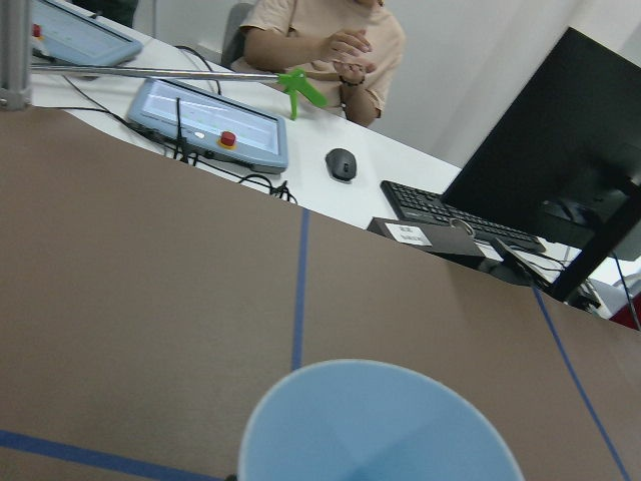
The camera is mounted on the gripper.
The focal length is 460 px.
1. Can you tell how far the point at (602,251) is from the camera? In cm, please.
Seen from the camera, the point at (602,251) lies at a depth of 79.1 centimeters.
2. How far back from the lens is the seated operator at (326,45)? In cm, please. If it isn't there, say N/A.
The camera's distance to the seated operator at (326,45) comes out to 115.0 centimeters.
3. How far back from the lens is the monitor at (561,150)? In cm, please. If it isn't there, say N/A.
The z-distance from the camera to the monitor at (561,150) is 73.3 centimeters.
